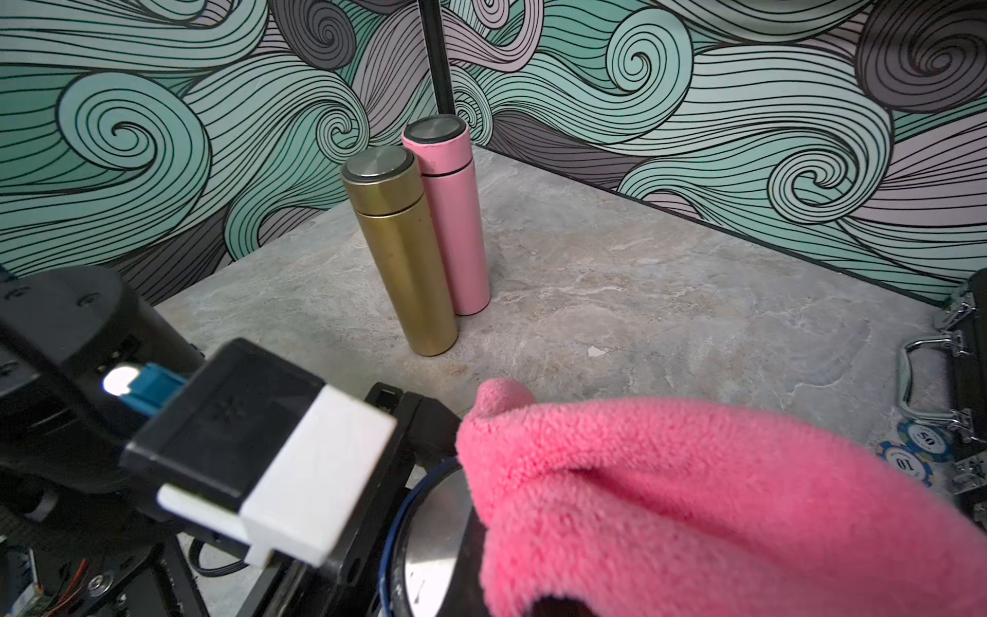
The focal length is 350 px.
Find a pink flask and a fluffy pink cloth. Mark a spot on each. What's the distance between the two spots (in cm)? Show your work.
Pink flask: pixel (437, 138), depth ≈ 31.5 cm
Fluffy pink cloth: pixel (653, 506), depth ≈ 6.3 cm
Gap in the image plane ≈ 19.7 cm
Depth gap = 31.5 - 6.3 = 25.2 cm
Distance = sqrt(gap in the image plane^2 + depth gap^2) = sqrt(19.7^2 + 25.2^2) = 32.0 cm
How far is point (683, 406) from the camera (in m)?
0.063
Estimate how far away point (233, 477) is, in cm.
6.8
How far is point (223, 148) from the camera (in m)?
0.559
